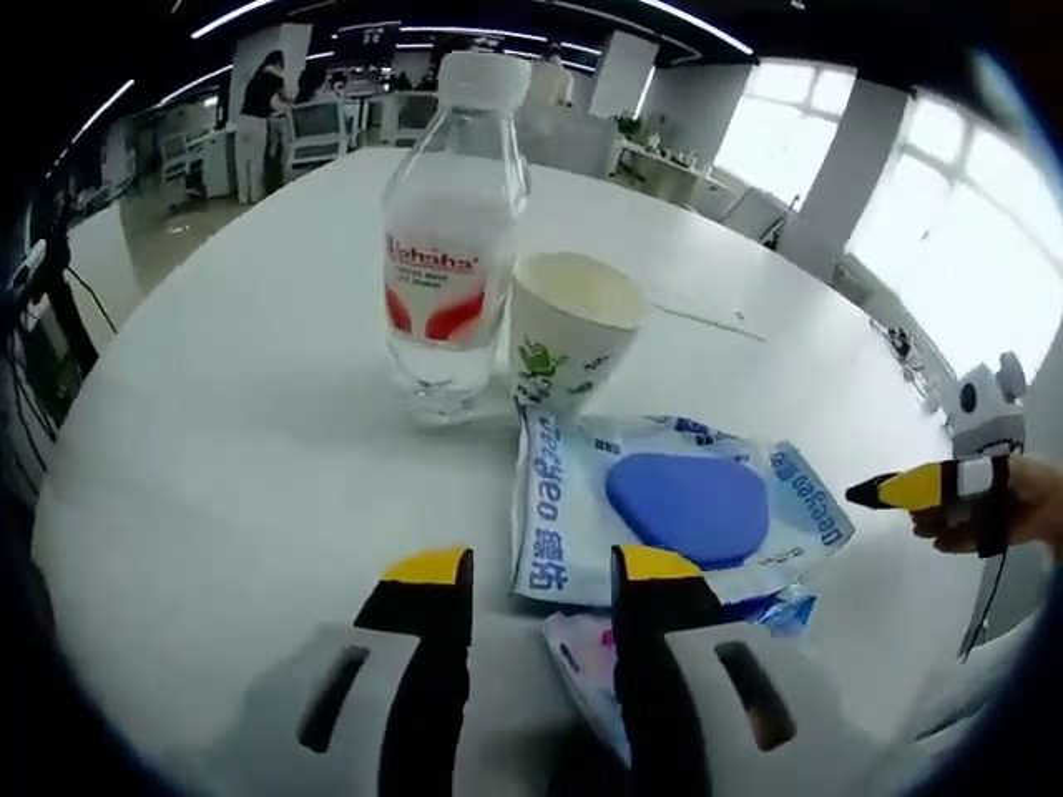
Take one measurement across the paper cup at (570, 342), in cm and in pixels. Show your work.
True size ~ 9.1 cm
Edges: (556, 410), (588, 256)
Size in pixels = sqrt((588 - 556)**2 + (410 - 256)**2) = 157 px
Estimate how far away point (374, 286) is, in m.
0.261
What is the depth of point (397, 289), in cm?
12.6
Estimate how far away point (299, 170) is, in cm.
174.4
